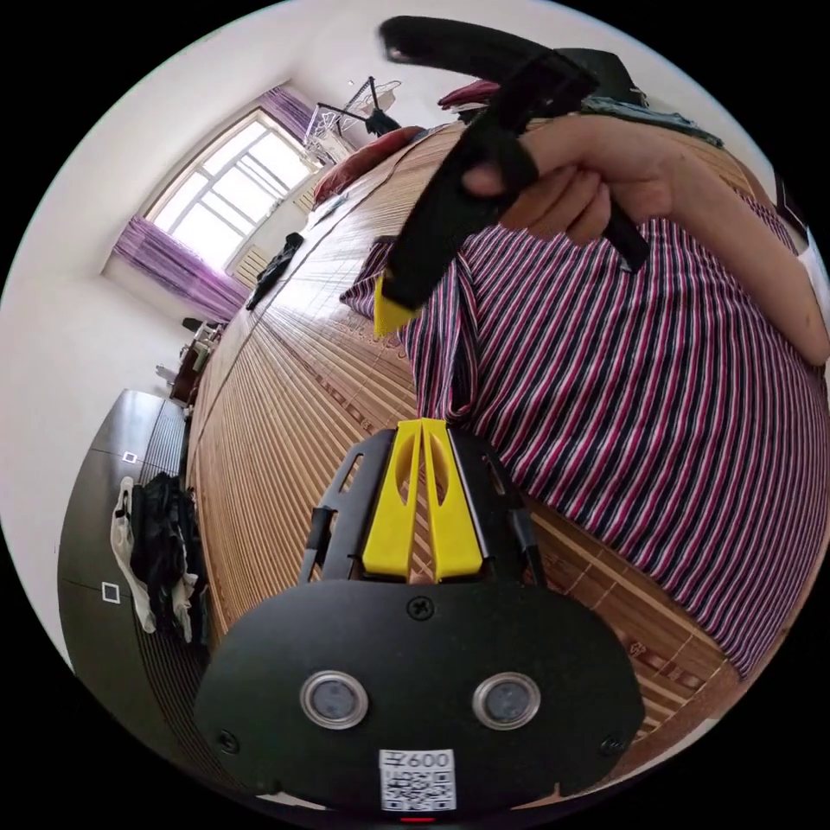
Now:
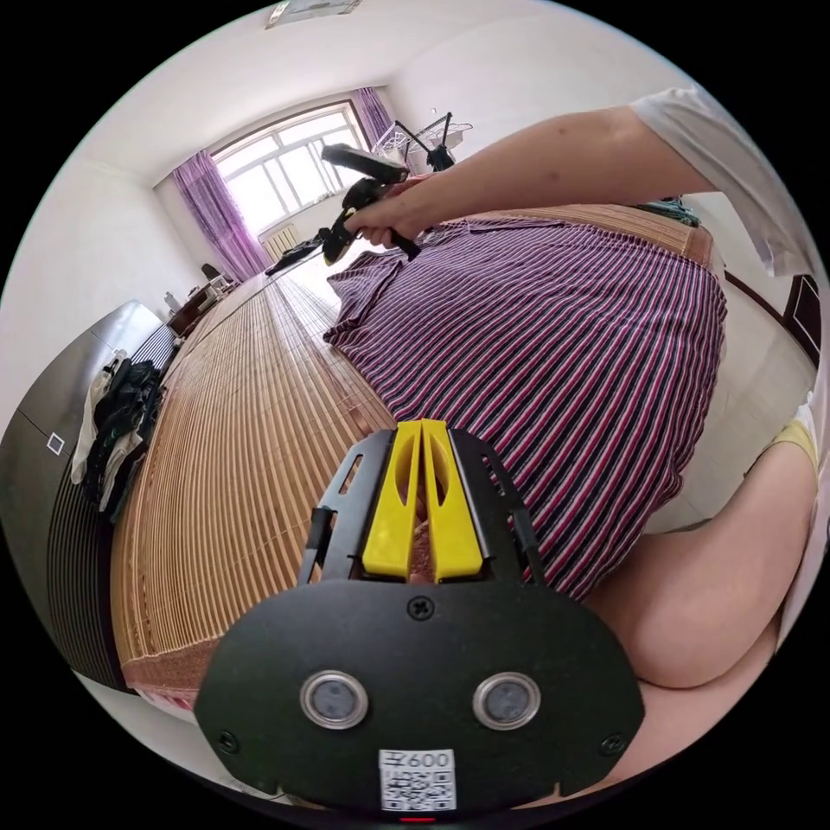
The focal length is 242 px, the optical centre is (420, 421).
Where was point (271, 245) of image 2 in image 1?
[242, 273]
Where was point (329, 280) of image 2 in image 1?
[347, 300]
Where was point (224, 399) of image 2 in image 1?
[282, 555]
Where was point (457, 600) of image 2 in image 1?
on the gripper
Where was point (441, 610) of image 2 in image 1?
on the gripper
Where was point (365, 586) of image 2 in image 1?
on the gripper
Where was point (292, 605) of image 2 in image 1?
on the gripper
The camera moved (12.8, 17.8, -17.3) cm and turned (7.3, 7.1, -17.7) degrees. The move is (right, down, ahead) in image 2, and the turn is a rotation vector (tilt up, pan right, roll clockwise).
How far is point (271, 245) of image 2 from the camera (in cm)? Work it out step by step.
In image 1: (242, 273)
Lens distortion: too large to triangulate
Estimated depth ≈ 333.6 cm
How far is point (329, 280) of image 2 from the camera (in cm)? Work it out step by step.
In image 1: (347, 300)
Lens distortion: too large to triangulate
Estimated depth ≈ 53.0 cm
